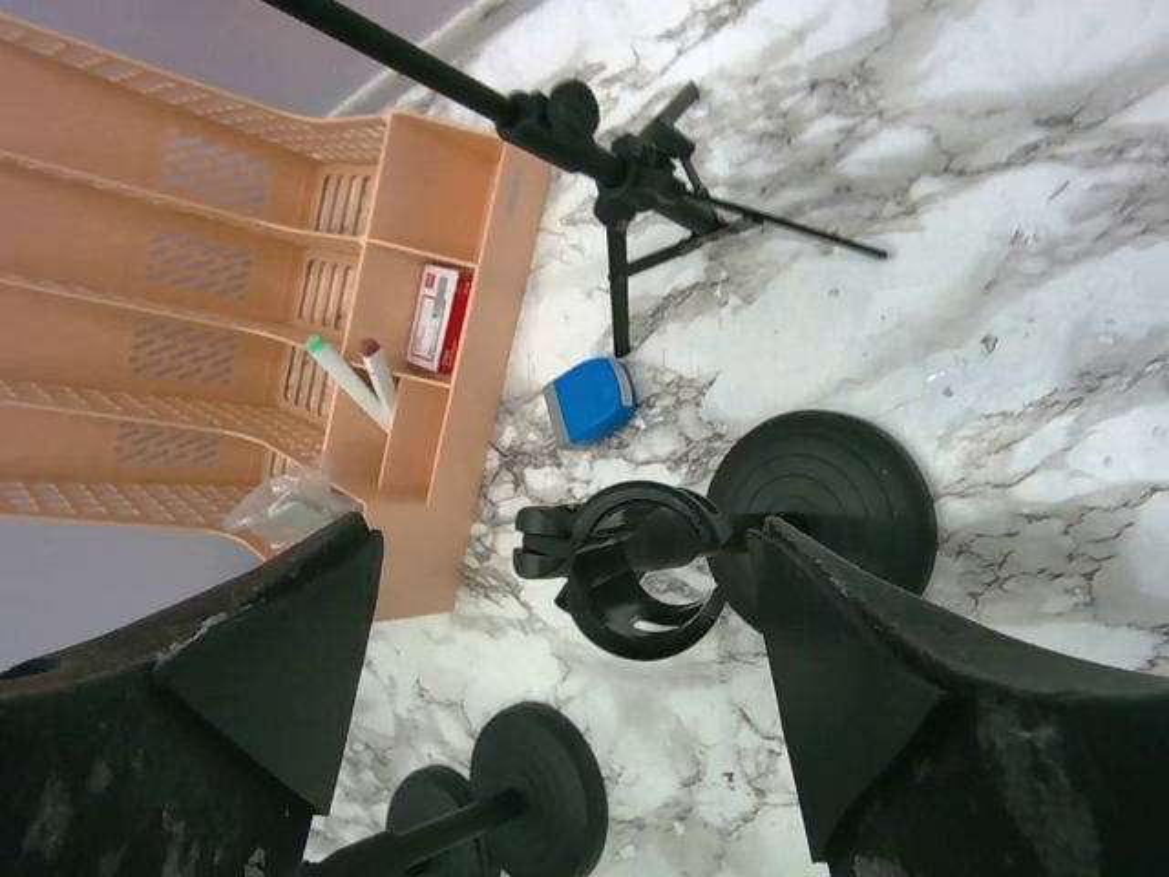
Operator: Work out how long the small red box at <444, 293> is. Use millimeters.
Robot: Roughly 70 mm at its longest.
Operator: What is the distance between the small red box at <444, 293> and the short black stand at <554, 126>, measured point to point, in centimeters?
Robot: approx 23.4 cm
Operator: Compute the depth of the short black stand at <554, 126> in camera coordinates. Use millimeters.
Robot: Looks like 262 mm.
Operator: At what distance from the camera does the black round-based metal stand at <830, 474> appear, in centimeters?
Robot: The black round-based metal stand at <830, 474> sits about 32.5 cm away.
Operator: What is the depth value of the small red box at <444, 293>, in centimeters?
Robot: The depth is 48.1 cm.
